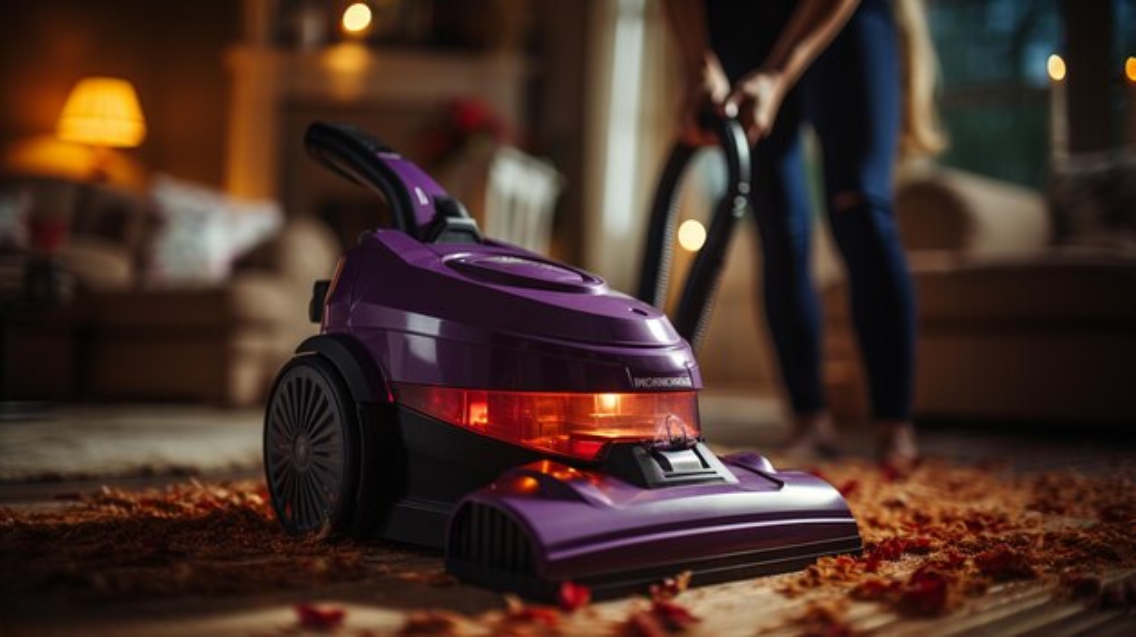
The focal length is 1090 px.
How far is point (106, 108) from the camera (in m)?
4.37
